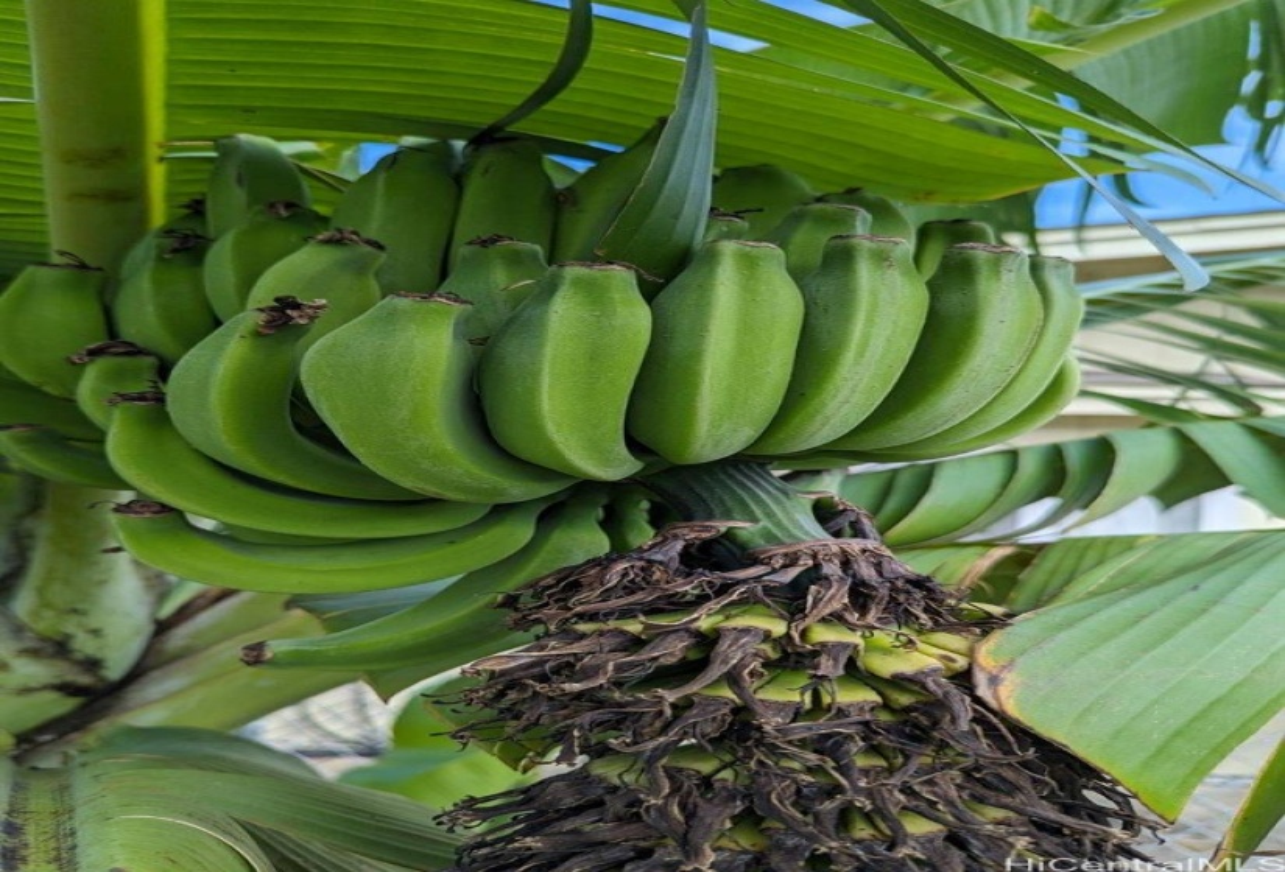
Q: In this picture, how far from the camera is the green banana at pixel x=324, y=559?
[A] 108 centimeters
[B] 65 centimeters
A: [B]
